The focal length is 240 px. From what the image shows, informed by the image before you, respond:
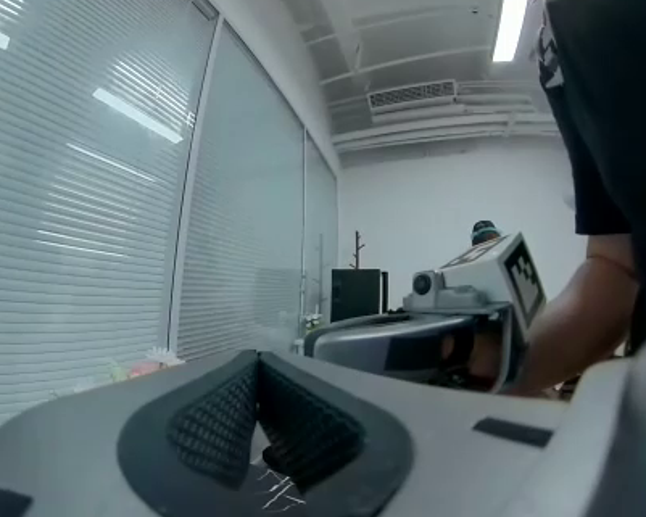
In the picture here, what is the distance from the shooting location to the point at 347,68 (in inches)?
93.16

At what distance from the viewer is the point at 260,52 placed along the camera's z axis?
1.167m

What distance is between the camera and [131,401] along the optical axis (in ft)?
0.189

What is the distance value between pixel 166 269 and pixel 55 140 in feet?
1.577

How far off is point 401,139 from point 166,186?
2650 millimetres

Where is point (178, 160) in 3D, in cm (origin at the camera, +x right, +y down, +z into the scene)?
(-46.2, -32.3, 65.5)

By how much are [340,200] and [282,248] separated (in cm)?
174.4

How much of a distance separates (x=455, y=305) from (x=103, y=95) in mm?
826

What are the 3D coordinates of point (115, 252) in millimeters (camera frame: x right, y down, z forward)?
(-524, -5, 476)

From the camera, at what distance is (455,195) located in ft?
9.199

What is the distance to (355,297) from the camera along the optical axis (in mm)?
1788

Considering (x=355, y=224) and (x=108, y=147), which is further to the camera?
(x=355, y=224)

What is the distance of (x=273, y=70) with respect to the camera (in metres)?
1.318

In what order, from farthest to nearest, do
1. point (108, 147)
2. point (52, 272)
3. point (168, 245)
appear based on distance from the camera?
point (168, 245) → point (108, 147) → point (52, 272)

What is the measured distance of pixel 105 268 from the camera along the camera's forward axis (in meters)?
0.451

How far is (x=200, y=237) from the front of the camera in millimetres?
772

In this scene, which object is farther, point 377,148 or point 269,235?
point 377,148

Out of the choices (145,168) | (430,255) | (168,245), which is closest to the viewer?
(145,168)

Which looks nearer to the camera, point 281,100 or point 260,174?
point 260,174

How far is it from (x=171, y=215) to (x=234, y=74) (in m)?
0.816

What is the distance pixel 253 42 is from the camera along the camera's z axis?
1096 mm

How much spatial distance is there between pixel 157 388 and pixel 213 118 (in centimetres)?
102.6

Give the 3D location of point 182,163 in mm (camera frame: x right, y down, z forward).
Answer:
(-455, -318, 676)
